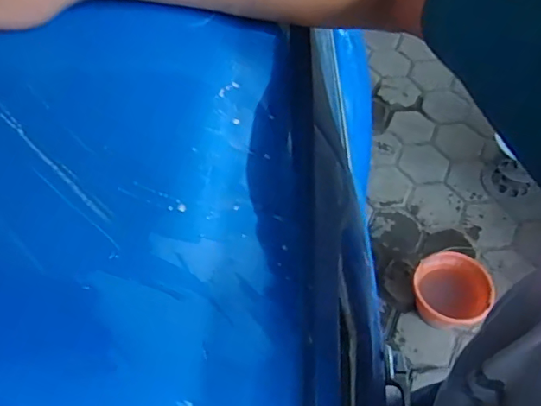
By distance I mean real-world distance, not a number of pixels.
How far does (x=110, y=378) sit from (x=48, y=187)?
9.6 centimetres

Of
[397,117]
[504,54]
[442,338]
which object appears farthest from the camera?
[397,117]

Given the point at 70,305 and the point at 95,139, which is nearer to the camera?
the point at 70,305

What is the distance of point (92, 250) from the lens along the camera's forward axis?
235 mm

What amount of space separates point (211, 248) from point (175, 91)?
108 mm

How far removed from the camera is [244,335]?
25.5 centimetres

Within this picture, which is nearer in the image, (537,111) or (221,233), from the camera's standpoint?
(221,233)

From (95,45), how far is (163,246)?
5.17 inches

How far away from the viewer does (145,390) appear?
0.721 feet

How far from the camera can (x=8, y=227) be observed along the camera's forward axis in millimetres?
227

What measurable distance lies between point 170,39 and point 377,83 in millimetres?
1871

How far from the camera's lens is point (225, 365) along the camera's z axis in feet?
0.796

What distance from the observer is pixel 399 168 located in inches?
75.22

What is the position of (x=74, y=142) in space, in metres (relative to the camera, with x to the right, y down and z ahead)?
(-0.102, -0.031, 0.260)

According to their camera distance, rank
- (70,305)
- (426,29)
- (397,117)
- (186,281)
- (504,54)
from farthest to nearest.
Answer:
(397,117)
(426,29)
(504,54)
(186,281)
(70,305)

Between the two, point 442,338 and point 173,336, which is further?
point 442,338

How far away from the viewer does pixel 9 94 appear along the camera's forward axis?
0.861 feet

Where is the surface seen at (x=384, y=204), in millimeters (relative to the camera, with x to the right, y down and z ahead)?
(415, 5, 1828)

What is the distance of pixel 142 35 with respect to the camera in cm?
31.6

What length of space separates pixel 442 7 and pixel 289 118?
123 millimetres

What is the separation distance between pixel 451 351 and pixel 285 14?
1375 millimetres

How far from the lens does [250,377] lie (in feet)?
0.808

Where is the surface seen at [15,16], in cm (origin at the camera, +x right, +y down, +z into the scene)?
(-14.0, -10.2, 27.5)
